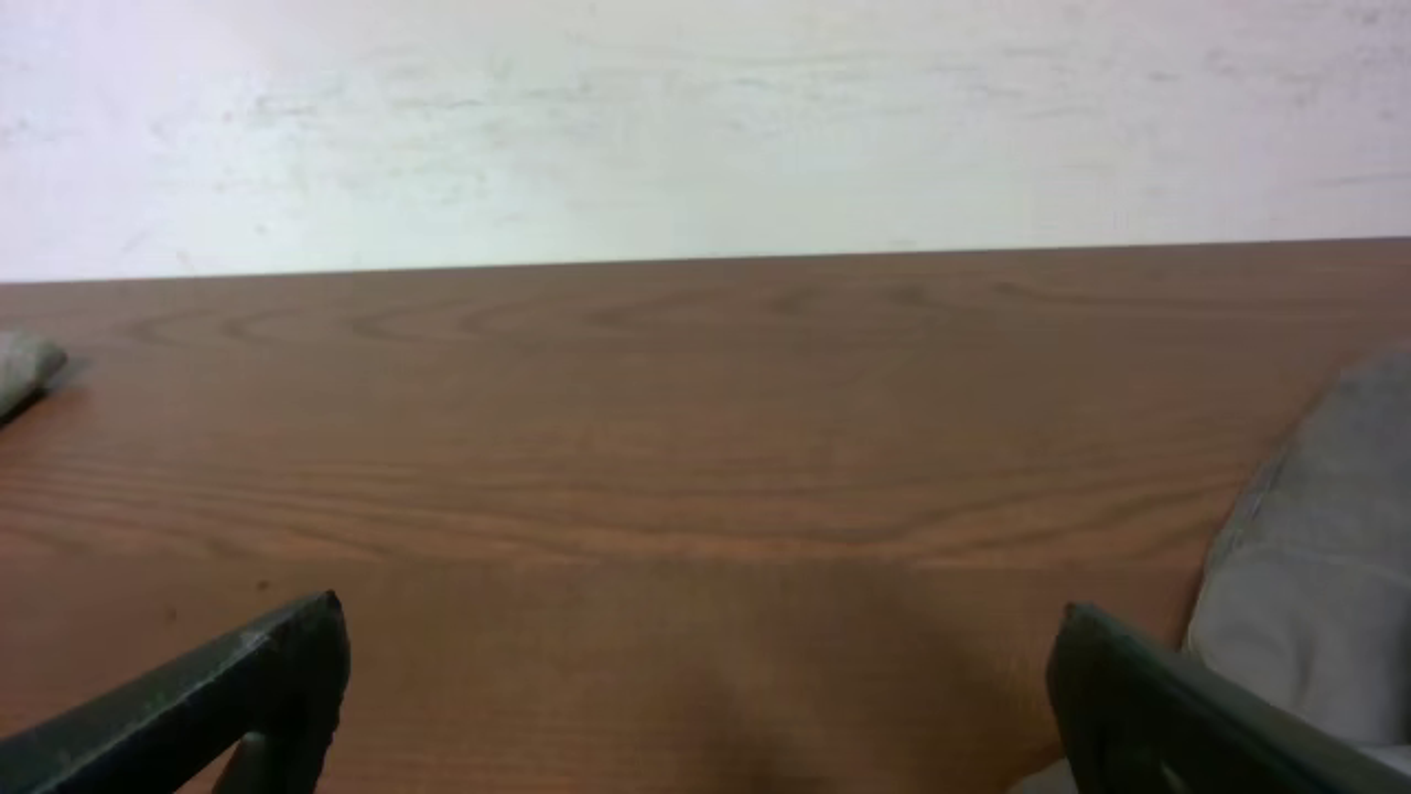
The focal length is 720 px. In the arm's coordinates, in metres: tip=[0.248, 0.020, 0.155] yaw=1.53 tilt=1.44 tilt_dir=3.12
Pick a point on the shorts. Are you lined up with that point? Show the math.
Shorts: at (1323, 561)
Where the gripper would land if lowered vertically: below the picture
Offset right in the picture ≈ 0.240 m
Offset up in the picture ≈ 0.154 m
Picture right, in the arm's axes = (cos(yaw), sin(yaw)) = (cos(1.53), sin(1.53)) = (0.041, 0.999)
Picture up, in the arm's axes = (-sin(yaw), cos(yaw)) = (-0.999, 0.041)
Move = offset right × picture right + offset up × picture up = 0.240 × (0.041, 0.999) + 0.154 × (-0.999, 0.041) = (-0.144, 0.246) m
Goal = tip + move = (0.248, 0.020) + (-0.144, 0.246) = (0.104, 0.266) m
Distance to move = √((-0.144)² + 0.246²) = 0.285 m
Lined up (within 0.02 m)? 0.285 ≥ 0.02, so no
